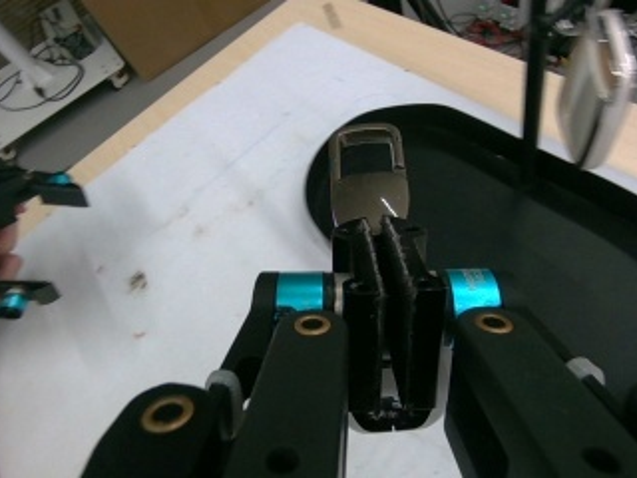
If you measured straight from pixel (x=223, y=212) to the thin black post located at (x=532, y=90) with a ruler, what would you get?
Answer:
approx 28 cm
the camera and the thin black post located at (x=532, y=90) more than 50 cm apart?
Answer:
nope
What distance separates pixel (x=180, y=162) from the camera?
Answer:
Pixel (x=180, y=162) sits about 47 cm away.
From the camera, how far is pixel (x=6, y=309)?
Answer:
Close to 31 cm.
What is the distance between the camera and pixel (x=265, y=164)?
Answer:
The camera is 43 cm from pixel (x=265, y=164).
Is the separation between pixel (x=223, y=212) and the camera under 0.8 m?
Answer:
yep
